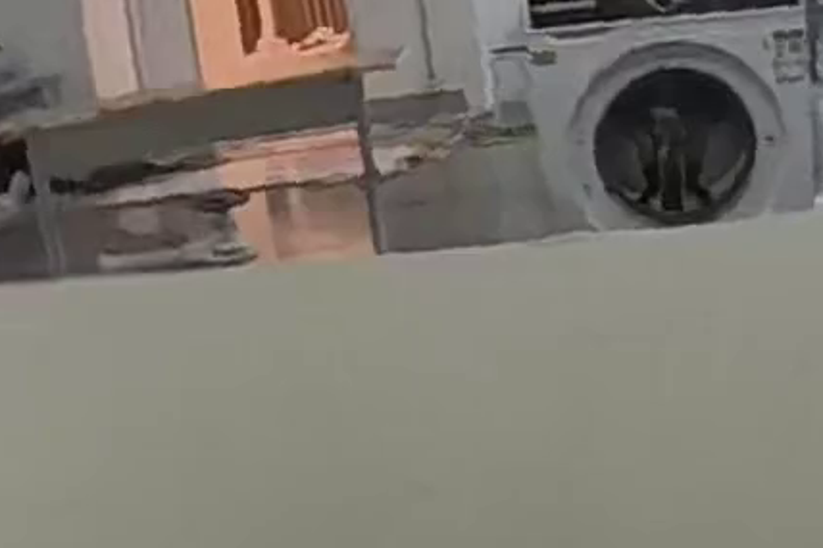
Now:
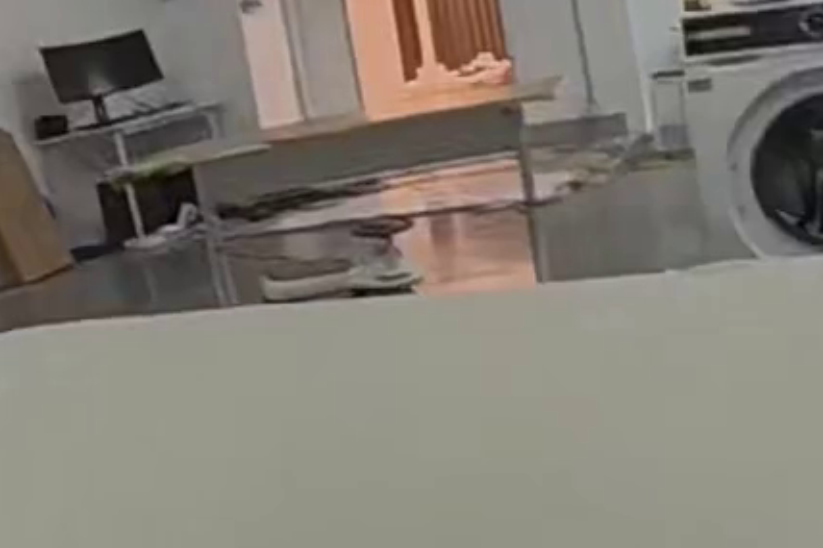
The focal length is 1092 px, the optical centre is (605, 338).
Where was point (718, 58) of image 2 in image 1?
[563, 32]
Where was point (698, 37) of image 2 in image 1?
[544, 10]
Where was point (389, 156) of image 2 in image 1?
[226, 128]
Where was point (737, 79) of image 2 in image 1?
[582, 53]
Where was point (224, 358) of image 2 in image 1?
[60, 337]
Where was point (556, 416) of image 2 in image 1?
[407, 395]
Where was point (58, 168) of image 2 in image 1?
out of view
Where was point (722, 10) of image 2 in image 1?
out of view
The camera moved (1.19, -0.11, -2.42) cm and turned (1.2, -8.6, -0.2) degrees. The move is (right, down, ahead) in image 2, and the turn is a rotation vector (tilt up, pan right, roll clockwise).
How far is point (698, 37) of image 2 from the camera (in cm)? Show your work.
Match in image 1: (544, 10)
Lens distortion: too large to triangulate
Depth by eye ≈ 227.5 cm
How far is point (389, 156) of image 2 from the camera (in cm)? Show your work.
Match in image 1: (226, 128)
Lens distortion: too large to triangulate
Depth by eye ≈ 226.4 cm
